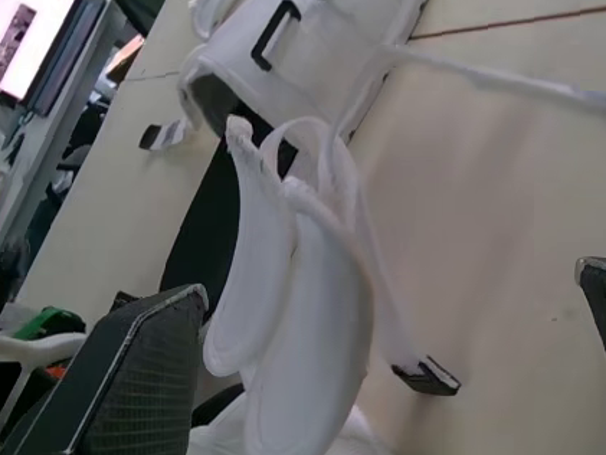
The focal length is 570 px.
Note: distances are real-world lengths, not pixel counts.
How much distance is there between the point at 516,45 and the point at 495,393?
0.14 m

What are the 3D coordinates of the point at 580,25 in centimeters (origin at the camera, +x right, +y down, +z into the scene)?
(10.2, -7.4, 20.0)

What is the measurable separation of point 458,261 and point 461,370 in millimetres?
40

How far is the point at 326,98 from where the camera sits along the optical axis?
0.27 metres

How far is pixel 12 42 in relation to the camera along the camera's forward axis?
48.34 inches

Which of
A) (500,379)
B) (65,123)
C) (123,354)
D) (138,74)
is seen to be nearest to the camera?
(123,354)

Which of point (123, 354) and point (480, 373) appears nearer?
point (123, 354)

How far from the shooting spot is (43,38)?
1240 mm

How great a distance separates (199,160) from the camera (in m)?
0.43

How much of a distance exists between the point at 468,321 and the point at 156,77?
1.803 ft

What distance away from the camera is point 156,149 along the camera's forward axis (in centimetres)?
51.9

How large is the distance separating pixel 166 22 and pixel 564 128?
620mm

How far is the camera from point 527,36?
0.719 ft

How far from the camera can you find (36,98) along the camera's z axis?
124.3 cm

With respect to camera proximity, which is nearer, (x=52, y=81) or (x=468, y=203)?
(x=468, y=203)

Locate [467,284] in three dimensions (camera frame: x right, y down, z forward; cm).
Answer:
(5.6, 2.0, 18.7)

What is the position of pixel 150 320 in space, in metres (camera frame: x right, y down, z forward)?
(-0.021, 0.013, 0.080)

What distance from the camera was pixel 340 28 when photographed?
26.4 centimetres

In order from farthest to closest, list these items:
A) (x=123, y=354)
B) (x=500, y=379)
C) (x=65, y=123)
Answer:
(x=65, y=123)
(x=500, y=379)
(x=123, y=354)

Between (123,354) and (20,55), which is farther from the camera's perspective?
(20,55)

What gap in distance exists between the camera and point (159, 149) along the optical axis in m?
0.51

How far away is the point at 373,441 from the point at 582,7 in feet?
0.57

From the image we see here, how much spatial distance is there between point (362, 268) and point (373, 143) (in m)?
0.17
